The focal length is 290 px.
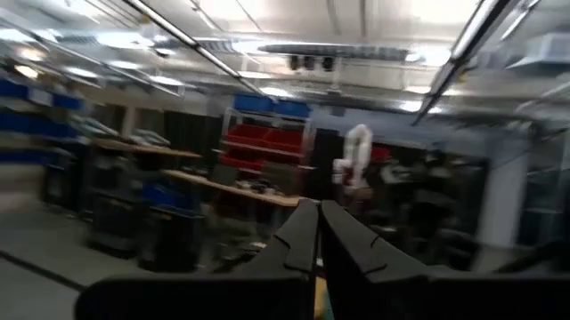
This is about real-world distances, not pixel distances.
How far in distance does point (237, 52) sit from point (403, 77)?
7.048 ft

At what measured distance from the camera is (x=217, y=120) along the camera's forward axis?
442.6 centimetres

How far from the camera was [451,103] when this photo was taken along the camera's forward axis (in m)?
3.988

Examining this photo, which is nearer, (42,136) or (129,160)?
(129,160)

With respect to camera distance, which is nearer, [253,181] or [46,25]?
[253,181]

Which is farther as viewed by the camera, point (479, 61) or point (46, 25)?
point (46, 25)

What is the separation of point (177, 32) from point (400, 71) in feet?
8.821

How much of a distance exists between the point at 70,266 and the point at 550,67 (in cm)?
485.0

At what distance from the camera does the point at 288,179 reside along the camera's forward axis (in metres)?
3.389

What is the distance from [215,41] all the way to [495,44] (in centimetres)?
305.5

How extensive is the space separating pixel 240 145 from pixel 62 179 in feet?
7.078

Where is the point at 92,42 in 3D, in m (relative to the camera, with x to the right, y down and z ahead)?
(-2.993, -1.853, 4.383)

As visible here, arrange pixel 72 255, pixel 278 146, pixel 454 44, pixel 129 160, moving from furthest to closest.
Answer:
pixel 278 146
pixel 129 160
pixel 454 44
pixel 72 255

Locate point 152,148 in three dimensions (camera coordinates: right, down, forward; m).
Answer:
(-1.670, -0.182, 3.574)

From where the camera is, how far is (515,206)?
386.6 centimetres

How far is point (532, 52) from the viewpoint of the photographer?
9.289ft

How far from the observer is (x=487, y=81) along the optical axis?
3.484m

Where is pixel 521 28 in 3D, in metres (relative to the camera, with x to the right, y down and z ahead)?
(2.177, -1.245, 2.652)

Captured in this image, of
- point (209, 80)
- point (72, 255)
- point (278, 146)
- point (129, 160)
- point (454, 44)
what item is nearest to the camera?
point (72, 255)

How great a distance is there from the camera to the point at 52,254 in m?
2.362

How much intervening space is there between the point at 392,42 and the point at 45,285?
3696 millimetres

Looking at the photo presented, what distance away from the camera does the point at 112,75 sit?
4782mm

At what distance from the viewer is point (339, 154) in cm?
381.5
